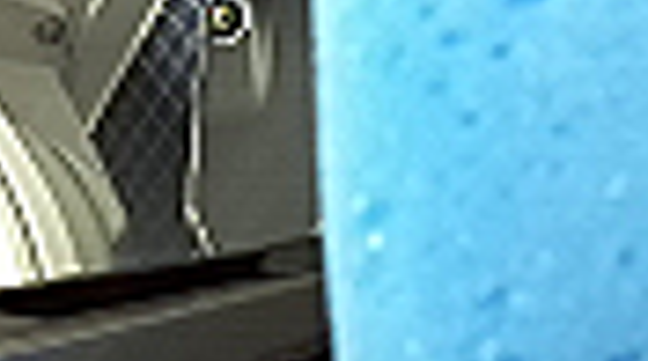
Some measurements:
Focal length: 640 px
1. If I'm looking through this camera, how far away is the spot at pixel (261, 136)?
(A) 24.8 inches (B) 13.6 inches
(A)
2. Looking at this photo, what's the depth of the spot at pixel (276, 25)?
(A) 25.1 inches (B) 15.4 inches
(A)
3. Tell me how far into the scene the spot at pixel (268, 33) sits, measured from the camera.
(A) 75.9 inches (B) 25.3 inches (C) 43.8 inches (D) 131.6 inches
(B)
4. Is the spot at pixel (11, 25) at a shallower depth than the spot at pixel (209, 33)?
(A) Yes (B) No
(B)
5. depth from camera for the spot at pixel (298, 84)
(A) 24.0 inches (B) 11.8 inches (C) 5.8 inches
(A)
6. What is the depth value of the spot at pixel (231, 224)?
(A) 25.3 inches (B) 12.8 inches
(A)
